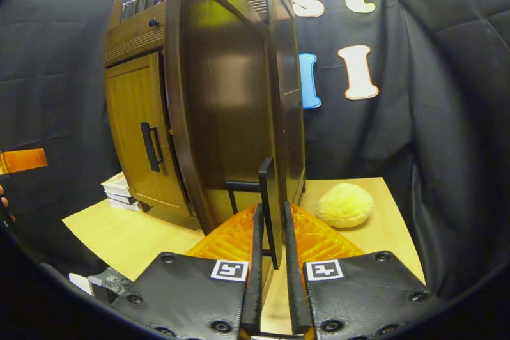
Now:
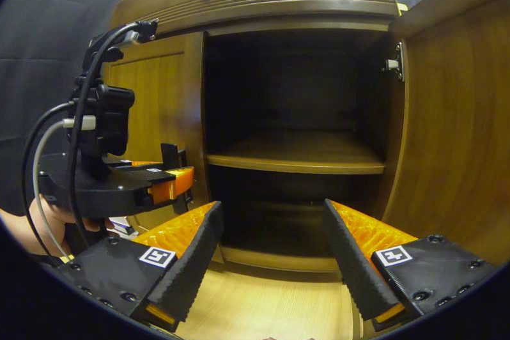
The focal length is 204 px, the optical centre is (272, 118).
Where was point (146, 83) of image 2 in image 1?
[132, 90]
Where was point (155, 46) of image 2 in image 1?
[133, 63]
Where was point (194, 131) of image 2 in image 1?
[159, 114]
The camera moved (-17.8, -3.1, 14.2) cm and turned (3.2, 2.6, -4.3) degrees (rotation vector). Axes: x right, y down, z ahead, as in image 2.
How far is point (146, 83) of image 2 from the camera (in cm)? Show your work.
Match in image 1: (132, 90)
Lens distortion: too large to triangulate
Estimated depth ≈ 30.3 cm
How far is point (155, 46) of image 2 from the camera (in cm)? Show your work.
Match in image 1: (133, 63)
Lens distortion: too large to triangulate
Estimated depth ≈ 28.6 cm
